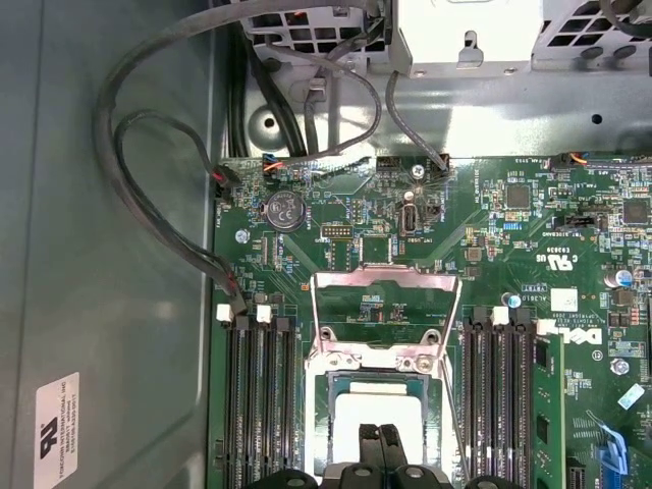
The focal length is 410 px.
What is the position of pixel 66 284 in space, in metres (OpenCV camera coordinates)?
(-0.075, 0.010, 0.115)

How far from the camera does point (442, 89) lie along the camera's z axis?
0.724ft

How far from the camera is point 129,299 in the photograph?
14.6cm

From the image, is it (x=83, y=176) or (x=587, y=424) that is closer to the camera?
(x=83, y=176)

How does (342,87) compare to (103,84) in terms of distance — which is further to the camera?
(342,87)

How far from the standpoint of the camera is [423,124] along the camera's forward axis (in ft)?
0.73

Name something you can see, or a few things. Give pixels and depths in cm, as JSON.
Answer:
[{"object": "cpu cover", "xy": [386, 287], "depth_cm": 20.6}, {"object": "green motherboard", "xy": [530, 266], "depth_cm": 20.2}]

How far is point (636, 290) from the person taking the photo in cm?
19.8

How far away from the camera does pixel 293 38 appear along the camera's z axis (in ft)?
0.69

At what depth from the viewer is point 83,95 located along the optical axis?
12.1 centimetres

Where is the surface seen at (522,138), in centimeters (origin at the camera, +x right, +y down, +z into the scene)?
(10.6, -6.1, 21.9)

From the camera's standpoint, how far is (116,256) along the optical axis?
13.9cm

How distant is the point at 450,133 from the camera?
22.0 centimetres

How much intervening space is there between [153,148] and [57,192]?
55mm

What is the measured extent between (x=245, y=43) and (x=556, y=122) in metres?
0.18

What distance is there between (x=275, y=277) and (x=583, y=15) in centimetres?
19.4

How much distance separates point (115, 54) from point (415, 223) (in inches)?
5.71

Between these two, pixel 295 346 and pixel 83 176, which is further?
pixel 295 346
